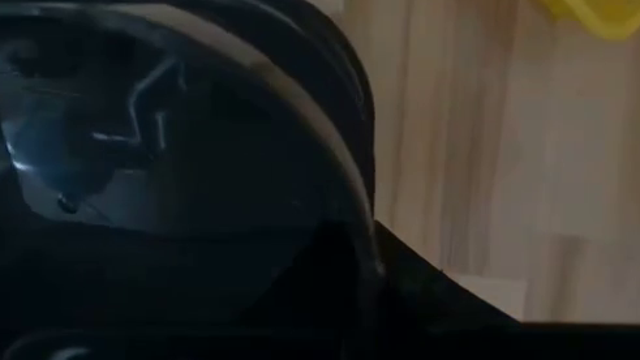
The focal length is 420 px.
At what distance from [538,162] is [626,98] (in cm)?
4.6

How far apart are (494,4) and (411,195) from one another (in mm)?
100

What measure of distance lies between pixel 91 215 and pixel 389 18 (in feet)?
0.529

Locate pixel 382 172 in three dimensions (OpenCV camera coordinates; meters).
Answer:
(0.033, -0.004, 0.224)

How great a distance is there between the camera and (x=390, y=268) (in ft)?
0.255

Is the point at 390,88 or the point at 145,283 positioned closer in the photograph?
the point at 145,283

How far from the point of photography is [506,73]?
0.201m

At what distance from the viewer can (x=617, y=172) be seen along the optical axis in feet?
0.648

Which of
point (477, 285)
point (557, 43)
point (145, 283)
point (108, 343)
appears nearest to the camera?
point (108, 343)

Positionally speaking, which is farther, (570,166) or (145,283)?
(570,166)

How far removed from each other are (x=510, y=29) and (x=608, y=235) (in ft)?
0.360

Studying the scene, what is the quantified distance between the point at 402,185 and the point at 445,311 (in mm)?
163

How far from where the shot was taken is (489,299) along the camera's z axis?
22.3 cm

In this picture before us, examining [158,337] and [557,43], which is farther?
[557,43]

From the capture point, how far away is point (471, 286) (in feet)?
0.736

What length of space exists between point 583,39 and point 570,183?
67 mm

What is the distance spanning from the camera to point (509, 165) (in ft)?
0.684

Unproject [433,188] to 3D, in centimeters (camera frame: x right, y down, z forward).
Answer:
(5.9, 0.4, 21.9)

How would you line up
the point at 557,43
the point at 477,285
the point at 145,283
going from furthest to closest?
the point at 477,285 > the point at 557,43 > the point at 145,283

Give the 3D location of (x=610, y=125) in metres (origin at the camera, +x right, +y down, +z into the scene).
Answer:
(0.135, -0.025, 0.195)

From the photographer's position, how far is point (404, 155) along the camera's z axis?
0.720 feet

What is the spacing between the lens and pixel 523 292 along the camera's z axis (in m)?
0.218

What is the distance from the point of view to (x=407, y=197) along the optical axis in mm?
223
